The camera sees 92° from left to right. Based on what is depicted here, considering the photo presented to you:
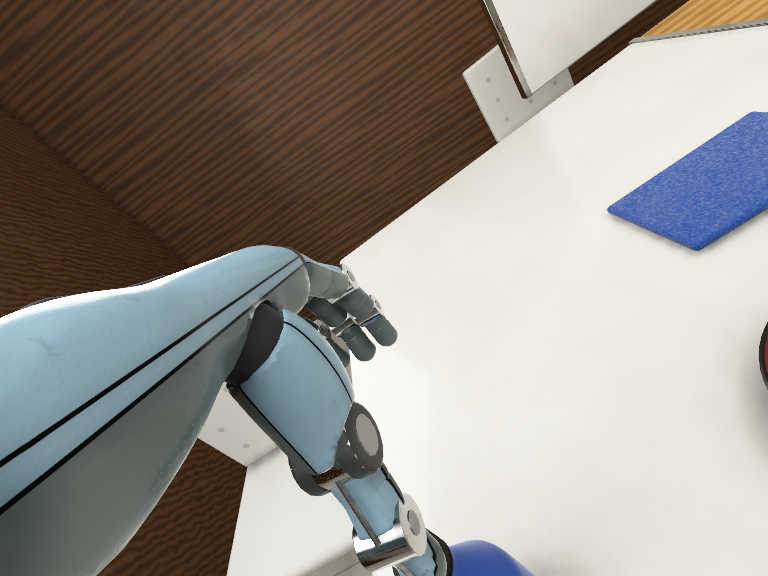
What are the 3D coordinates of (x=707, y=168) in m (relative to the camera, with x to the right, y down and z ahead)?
(0.491, -0.181, 0.563)

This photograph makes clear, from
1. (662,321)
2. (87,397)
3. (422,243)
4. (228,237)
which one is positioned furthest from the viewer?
(228,237)

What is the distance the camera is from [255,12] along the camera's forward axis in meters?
1.868

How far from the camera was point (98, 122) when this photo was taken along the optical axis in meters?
1.990

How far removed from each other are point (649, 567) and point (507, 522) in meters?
0.128

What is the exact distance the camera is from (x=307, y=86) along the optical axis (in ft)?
6.739

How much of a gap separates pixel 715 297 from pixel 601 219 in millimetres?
244

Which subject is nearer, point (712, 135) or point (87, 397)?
point (87, 397)

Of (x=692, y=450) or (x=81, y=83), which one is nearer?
(x=692, y=450)

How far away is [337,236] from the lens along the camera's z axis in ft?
8.179

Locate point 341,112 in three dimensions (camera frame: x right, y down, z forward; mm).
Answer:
(-246, -1014, 2140)

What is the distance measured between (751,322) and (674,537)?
0.242m

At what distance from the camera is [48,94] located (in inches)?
74.88

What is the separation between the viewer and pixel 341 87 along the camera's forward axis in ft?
6.826

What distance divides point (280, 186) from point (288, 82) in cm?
57.3

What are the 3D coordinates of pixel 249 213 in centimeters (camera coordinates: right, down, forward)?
(-84.8, -47.0, 233.5)

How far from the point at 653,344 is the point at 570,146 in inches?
23.76

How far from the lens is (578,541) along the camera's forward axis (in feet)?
1.168

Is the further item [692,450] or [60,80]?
[60,80]

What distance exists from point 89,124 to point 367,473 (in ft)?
8.602

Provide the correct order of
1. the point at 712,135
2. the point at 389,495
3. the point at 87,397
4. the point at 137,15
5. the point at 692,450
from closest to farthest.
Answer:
the point at 87,397 < the point at 389,495 < the point at 692,450 < the point at 712,135 < the point at 137,15

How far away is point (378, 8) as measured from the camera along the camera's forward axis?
1934mm

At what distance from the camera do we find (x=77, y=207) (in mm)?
1912
